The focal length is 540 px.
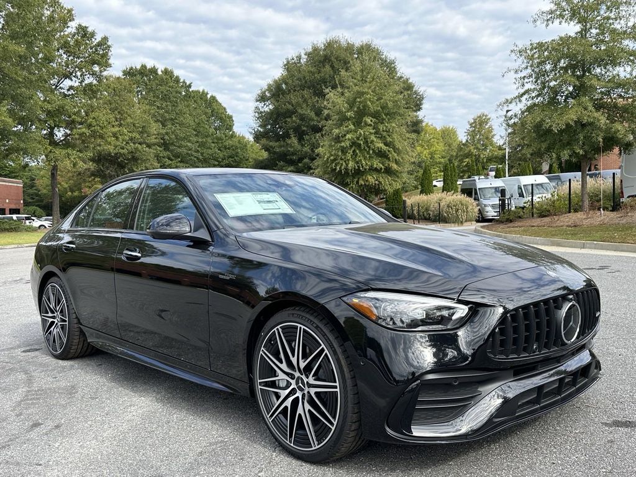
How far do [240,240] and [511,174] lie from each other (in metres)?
62.1

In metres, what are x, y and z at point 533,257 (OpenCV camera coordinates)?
(1.24, 0.11, 3.10)

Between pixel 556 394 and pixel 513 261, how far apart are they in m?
0.70

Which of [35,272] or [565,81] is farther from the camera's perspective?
[565,81]

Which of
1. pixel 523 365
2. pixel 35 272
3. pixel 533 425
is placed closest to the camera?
pixel 523 365

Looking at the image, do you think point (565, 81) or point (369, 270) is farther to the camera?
point (565, 81)

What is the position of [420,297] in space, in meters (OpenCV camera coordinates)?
(0.46, 0.27, 2.44)

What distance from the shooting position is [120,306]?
3.93 metres

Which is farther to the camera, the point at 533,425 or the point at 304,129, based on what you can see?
the point at 304,129

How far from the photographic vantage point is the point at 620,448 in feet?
9.00

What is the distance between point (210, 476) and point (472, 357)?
1.40 metres

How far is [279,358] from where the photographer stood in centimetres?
285

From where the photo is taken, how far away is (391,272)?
2578mm

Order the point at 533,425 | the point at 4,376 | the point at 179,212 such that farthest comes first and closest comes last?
1. the point at 4,376
2. the point at 179,212
3. the point at 533,425

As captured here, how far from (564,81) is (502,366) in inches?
766

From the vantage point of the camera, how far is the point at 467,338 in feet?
7.79

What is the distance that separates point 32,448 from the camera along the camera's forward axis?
10.1ft

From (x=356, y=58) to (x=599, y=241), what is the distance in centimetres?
3901

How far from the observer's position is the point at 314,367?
2.69 meters

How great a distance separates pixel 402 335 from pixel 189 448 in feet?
4.71

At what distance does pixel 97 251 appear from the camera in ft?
13.9

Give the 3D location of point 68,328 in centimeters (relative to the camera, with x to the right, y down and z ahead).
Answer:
(-215, 77, 466)

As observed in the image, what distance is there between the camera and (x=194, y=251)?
3.37 meters
